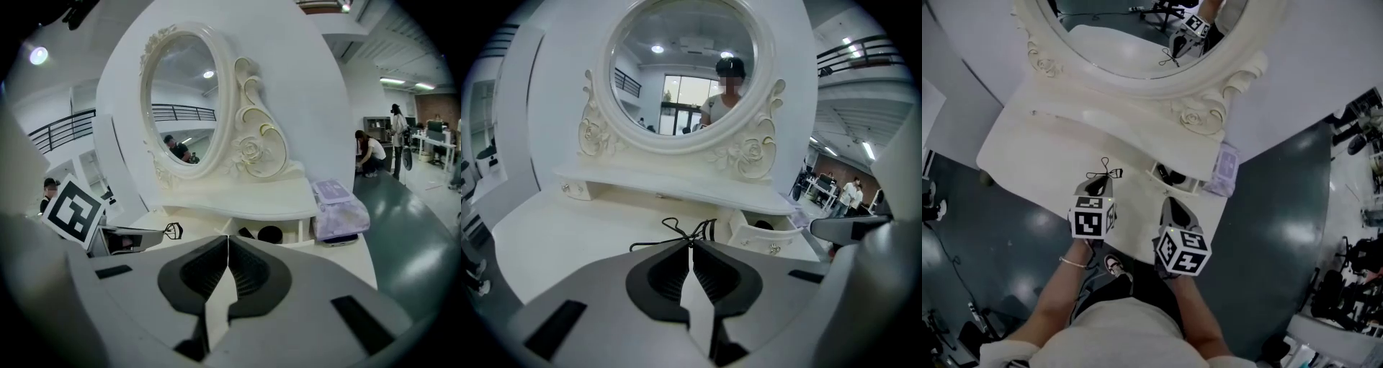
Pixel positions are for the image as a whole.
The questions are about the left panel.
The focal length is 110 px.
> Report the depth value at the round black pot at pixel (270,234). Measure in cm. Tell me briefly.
Roughly 20.0 cm from the viewpoint.
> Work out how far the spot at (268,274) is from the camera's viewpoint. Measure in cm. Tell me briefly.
It's 4.9 cm away.
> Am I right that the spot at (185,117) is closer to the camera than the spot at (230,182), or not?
No
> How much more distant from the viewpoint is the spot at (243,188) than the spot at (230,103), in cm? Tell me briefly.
Around 7.8 cm deeper.
